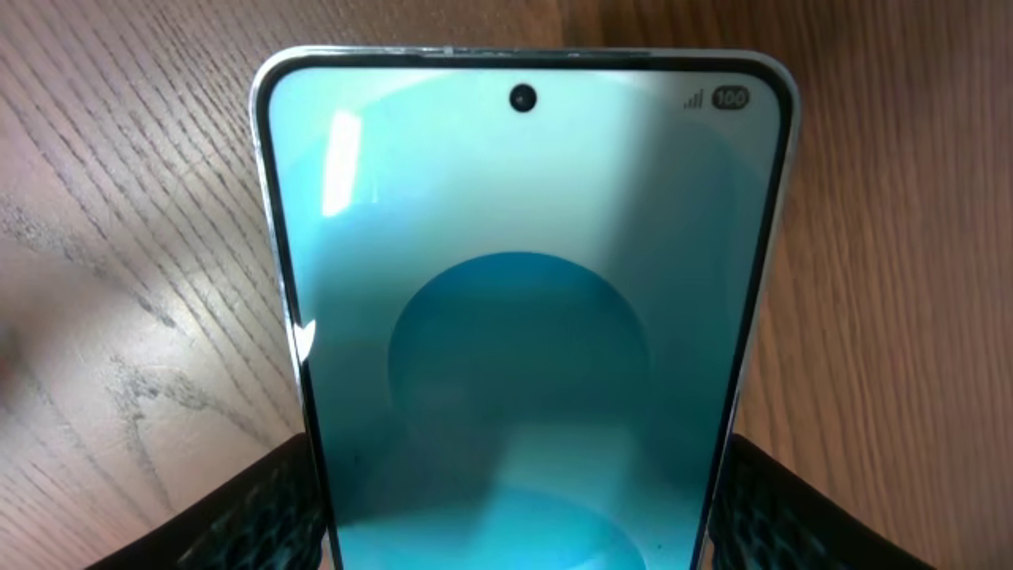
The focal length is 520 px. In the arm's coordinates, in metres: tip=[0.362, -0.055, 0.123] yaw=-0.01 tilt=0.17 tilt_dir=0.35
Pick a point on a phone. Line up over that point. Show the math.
Phone: pixel (523, 197)
Where the gripper would land: (505, 468)
Gap right in the image ≈ 0.000 m
Gap up in the image ≈ 0.052 m
Image right, in the arm's axes = (cos(yaw), sin(yaw)) = (cos(-0.01), sin(-0.01)) = (1.000, -0.010)
Image up, in the arm's axes = (-sin(yaw), cos(yaw)) = (0.010, 1.000)
Move = gap right × image right + gap up × image up = 0.000 × (1.000, -0.010) + 0.052 × (0.010, 1.000) = (0.001, 0.052) m
Target = tip + move = (0.362, -0.055) + (0.001, 0.052) = (0.363, -0.003) m
Length of the move = √(0.001² + 0.052²) = 0.052 m
Lined up to begin with (within 0.02 m)? 0.052 ≥ 0.02, so no
